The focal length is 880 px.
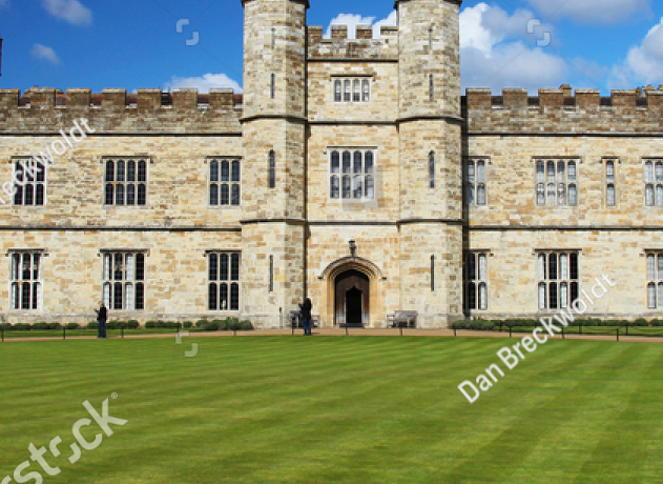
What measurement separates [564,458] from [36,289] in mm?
33400

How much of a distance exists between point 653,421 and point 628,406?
1.24 m

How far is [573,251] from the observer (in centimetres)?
3825

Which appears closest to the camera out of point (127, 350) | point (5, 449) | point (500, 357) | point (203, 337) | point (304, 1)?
point (5, 449)

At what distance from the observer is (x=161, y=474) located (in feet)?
27.4

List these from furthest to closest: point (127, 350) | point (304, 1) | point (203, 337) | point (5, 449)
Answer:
1. point (304, 1)
2. point (203, 337)
3. point (127, 350)
4. point (5, 449)

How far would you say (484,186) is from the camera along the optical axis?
38429 mm

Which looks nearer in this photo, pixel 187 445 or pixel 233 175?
pixel 187 445

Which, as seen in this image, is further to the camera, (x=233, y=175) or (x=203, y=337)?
(x=233, y=175)

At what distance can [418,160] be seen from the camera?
3570cm

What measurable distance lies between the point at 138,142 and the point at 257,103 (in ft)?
21.0

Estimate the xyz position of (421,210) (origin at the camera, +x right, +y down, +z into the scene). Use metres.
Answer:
(3.68, -1.28, 35.43)

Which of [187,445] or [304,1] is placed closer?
[187,445]

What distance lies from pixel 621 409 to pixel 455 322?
22551mm

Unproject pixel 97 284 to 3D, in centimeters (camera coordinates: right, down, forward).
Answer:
(-1025, 184, 3868)

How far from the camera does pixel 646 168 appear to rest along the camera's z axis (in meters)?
38.5

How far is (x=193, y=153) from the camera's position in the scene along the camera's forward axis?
3892cm

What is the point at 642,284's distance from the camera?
37990mm

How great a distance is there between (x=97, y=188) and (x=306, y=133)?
9.75 metres

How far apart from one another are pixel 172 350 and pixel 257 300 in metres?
11.6

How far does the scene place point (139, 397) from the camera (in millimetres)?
13719

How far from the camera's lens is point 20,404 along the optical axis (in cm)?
1283

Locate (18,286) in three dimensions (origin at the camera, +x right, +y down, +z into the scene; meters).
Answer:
(-13.70, 1.93, 38.77)
